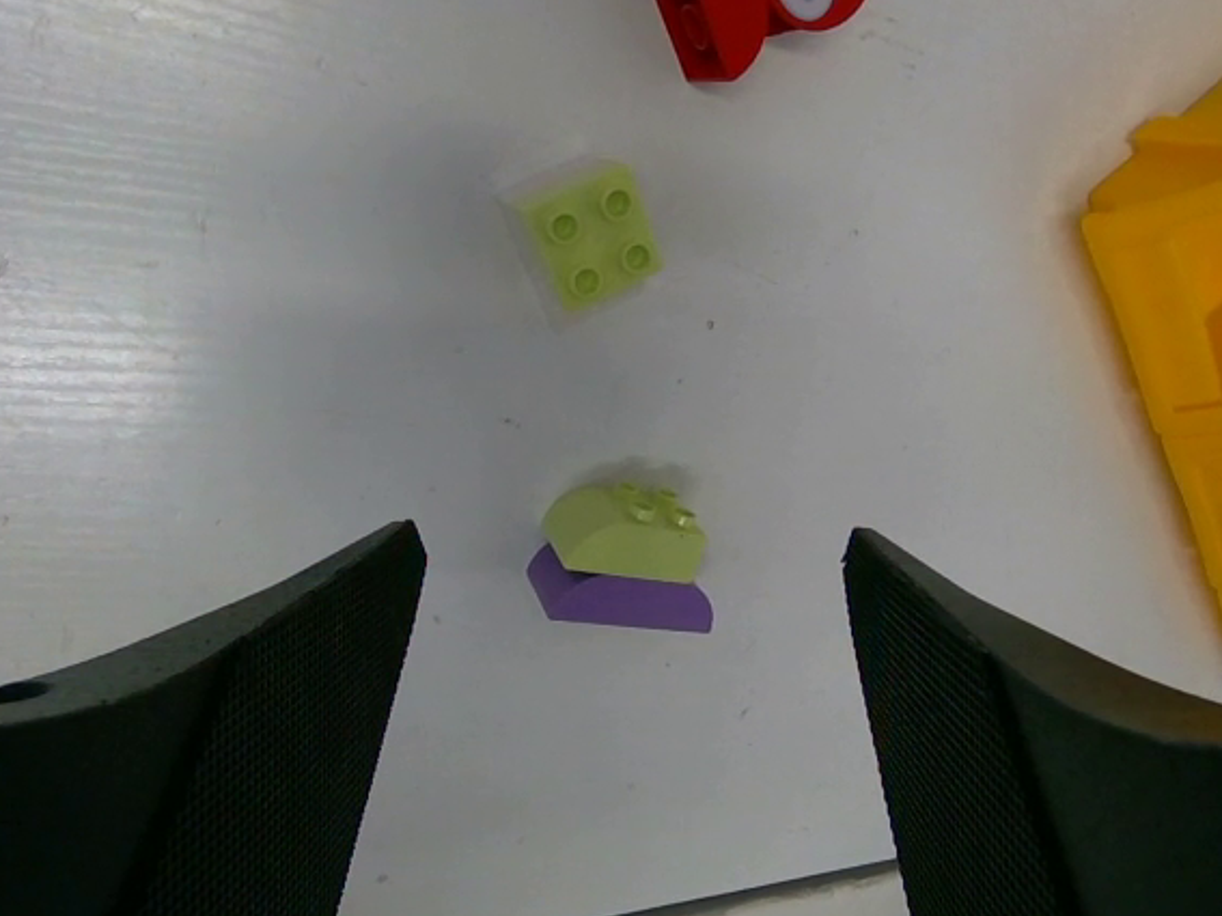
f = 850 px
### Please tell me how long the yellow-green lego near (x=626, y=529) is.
Looks like 0.057 m.

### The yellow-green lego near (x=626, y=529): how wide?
About 0.031 m, judging by the image.

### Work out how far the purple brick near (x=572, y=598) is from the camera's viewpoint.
The depth is 0.279 m.

